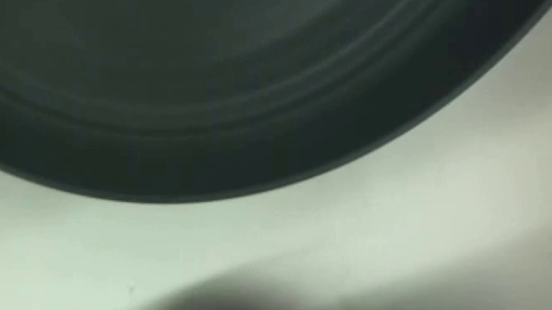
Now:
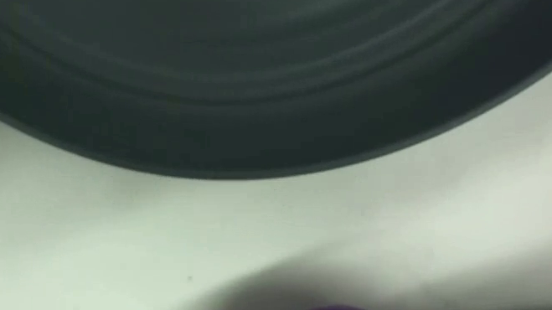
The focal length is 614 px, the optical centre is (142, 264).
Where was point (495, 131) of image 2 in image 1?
[401, 163]
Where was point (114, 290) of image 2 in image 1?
[63, 299]
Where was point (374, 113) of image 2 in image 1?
[284, 148]
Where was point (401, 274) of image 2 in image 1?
[322, 289]
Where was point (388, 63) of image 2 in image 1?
[299, 103]
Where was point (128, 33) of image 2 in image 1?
[72, 70]
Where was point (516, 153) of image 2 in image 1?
[420, 183]
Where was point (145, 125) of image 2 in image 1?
[85, 153]
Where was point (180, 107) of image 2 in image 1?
[118, 137]
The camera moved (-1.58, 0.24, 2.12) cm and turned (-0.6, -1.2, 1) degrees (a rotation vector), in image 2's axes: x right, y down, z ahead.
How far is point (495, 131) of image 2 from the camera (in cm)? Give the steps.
In image 1: (401, 163)
Lens distortion: small
Corrected for the turn = (401, 163) rotated by (0.6, 1.2, -1) degrees = (415, 151)
Parallax in x = 415 - 495 = -80 px
Pixels from centre = 415 - 142 = 273 px
Depth = (focal length * move right - pixels from centre * move ahead) / parallax = (614 * (-1.58) - 273 * 2.12) / (-80) = (-970.12 - 578.76) / (-80) = -1548.88 / (-80) = 19.4 cm
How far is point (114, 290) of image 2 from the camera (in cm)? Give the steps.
In image 1: (63, 299)
Lens distortion: small
Corrected for the turn = (63, 299) rotated by (0.6, 1.2, -1) degrees = (77, 294)
Parallax in x = 77 - 114 = -37 px
Pixels from centre = 77 - 142 = -65 px
Depth = (focal length * move right - pixels from centre * move ahead) / parallax = (614 * (-1.58) - (-65) * 2.12) / (-37) = (-970.12 - (-137.8)) / (-37) = -832.32 / (-37) = 22.5 cm
